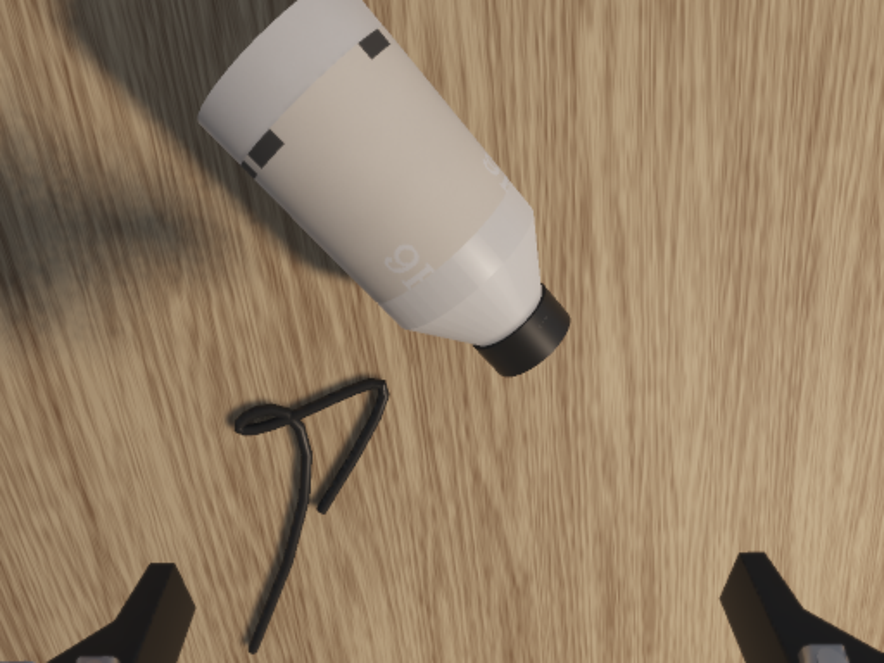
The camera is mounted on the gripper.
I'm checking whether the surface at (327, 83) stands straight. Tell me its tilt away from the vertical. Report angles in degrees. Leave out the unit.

79

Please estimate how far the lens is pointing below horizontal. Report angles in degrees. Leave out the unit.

71

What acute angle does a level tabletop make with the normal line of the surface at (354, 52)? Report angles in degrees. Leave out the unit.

57

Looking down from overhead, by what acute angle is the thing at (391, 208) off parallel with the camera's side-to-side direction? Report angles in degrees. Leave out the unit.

48

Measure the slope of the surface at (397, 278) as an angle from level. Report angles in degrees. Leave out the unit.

35

